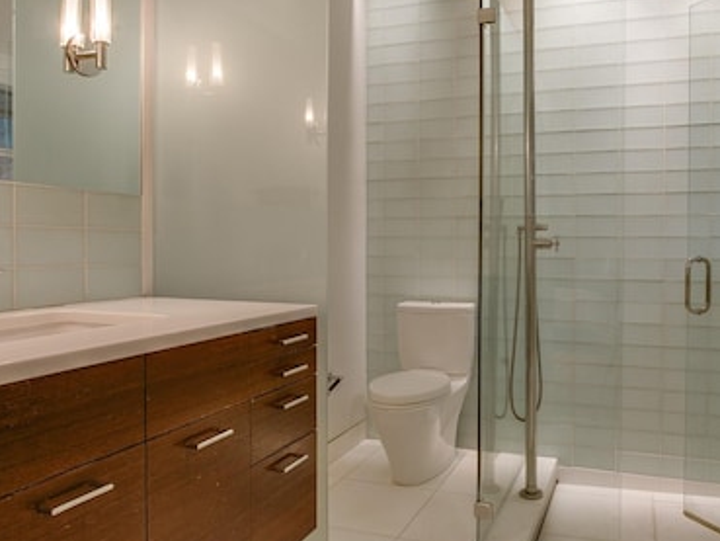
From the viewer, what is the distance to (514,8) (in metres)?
2.27

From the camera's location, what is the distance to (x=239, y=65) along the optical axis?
6.17 ft

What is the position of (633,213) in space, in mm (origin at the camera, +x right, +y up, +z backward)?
(1287, 266, -2622)

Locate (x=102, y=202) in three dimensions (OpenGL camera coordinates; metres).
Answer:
(-0.78, 0.22, -1.88)

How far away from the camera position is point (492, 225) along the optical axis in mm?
2297

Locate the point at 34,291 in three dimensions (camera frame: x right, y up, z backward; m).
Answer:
(-0.87, -0.05, -1.70)

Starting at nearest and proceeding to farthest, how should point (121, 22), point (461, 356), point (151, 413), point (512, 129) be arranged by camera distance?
1. point (151, 413)
2. point (121, 22)
3. point (512, 129)
4. point (461, 356)

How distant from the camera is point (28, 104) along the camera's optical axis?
66.4 inches

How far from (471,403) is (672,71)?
192 cm

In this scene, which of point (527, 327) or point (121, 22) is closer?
point (121, 22)

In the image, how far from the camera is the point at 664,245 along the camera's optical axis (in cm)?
258

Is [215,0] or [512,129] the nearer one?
[215,0]

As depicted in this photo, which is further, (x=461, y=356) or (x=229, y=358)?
(x=461, y=356)

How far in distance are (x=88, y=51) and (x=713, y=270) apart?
245 cm

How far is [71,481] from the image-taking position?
107 cm

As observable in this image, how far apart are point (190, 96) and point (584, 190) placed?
5.18ft

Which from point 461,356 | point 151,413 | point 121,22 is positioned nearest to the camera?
point 151,413

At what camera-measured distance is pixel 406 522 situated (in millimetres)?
2448

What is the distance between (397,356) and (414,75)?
5.12ft

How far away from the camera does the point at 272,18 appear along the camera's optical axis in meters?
1.83

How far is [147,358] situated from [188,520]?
37 cm

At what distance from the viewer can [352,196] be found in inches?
125

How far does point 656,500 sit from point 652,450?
220 mm
